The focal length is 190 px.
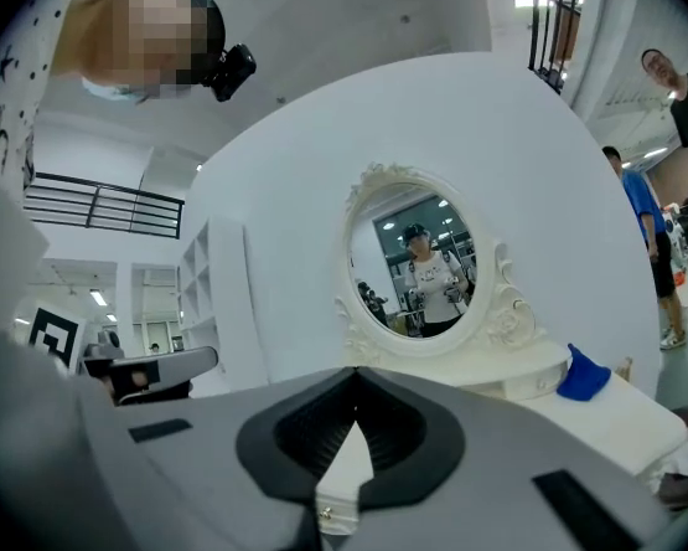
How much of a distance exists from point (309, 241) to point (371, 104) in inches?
30.08

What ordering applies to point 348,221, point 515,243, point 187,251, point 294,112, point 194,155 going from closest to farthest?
point 515,243, point 348,221, point 294,112, point 187,251, point 194,155

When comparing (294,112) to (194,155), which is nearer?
(294,112)

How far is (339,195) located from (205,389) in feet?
5.450

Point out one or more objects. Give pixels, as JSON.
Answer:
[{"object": "small knob", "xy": [325, 511]}, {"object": "mirror", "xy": [417, 269]}, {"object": "blue cloth", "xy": [583, 376]}]

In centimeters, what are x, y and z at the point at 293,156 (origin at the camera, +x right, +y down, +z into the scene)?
(-31.6, -71.8, 101.3)

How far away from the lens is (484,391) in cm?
41.6

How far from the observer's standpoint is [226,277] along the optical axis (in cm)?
105.2

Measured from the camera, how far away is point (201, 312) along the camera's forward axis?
43.35 inches

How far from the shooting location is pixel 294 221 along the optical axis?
95.0 cm

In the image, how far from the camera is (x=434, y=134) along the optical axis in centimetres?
57.2

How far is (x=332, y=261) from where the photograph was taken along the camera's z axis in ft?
2.597

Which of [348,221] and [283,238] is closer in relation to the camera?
[348,221]

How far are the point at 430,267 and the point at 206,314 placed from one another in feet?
4.413

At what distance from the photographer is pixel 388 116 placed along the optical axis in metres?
0.680

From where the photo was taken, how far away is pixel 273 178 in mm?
1102

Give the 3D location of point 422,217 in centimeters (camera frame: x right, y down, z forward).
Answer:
(27.3, -20.2, 60.7)

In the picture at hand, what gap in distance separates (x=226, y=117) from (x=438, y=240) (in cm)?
664.9
